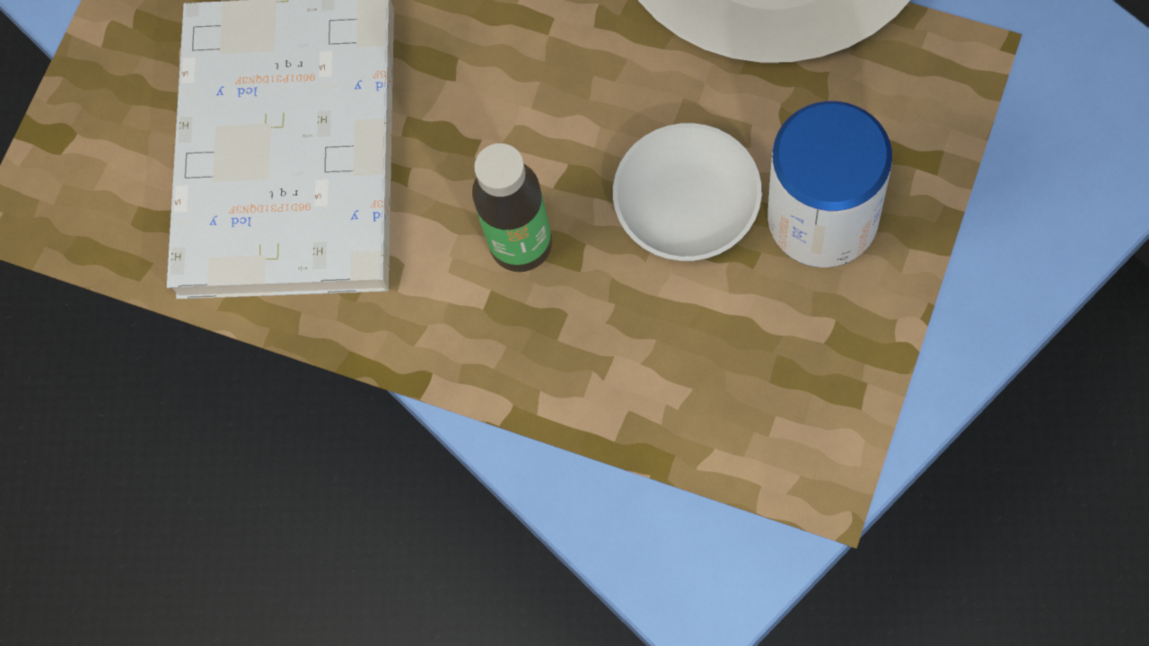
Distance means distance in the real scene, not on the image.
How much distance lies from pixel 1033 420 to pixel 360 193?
88.2cm

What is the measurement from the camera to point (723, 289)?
48.43 inches

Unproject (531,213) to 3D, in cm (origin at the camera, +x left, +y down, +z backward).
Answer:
(2.7, -6.9, -116.2)

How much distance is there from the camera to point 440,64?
1.298 m

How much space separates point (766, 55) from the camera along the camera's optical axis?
1.261 meters

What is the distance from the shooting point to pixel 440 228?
49.57 inches

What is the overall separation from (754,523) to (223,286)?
38.9cm

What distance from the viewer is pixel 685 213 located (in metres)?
1.245

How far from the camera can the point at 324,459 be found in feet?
6.227

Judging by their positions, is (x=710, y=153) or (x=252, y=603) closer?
(x=710, y=153)

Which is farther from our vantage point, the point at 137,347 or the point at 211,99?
the point at 137,347

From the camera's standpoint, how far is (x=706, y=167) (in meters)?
1.254

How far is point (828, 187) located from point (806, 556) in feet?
0.772

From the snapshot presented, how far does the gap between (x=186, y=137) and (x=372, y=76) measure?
0.135 m

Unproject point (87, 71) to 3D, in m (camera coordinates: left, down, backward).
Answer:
(0.348, -0.180, -1.317)

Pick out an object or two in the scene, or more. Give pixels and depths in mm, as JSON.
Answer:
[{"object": "bottle", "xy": [511, 209], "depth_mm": 1149}, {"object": "can", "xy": [828, 183], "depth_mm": 1130}]

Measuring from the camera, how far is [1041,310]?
1210 millimetres
